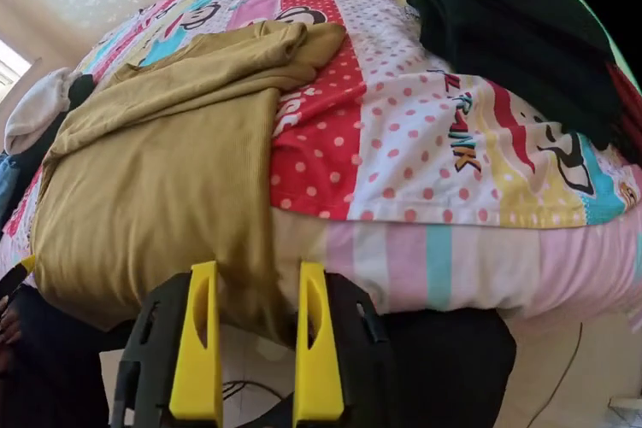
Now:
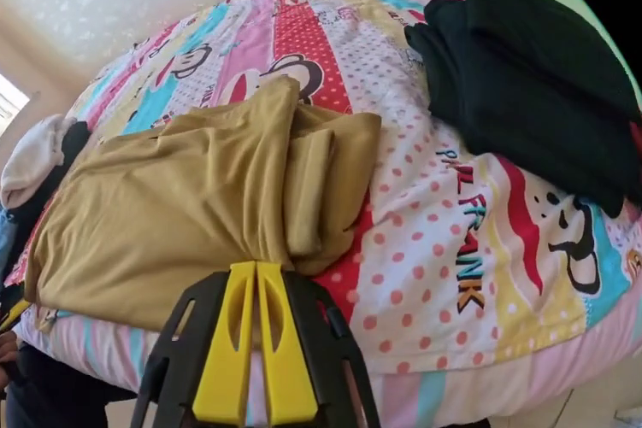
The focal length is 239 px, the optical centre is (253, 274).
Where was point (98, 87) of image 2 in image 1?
[102, 49]
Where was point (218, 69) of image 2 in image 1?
[226, 20]
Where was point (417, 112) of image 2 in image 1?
[409, 43]
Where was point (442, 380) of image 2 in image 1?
[449, 238]
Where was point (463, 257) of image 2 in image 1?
[456, 133]
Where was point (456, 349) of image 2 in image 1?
[460, 204]
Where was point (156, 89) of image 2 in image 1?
[165, 39]
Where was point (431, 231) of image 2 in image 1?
[422, 108]
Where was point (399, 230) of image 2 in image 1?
[394, 107]
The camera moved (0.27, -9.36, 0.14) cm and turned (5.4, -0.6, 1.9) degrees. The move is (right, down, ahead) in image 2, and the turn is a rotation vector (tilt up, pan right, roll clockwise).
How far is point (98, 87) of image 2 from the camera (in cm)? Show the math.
Same point in image 1: (102, 49)
Lens distortion: too large to triangulate
Depth by eye: about 92.1 cm
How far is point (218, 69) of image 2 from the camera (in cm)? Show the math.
Same point in image 1: (226, 20)
Lens distortion: too large to triangulate
Depth by eye: about 41.7 cm
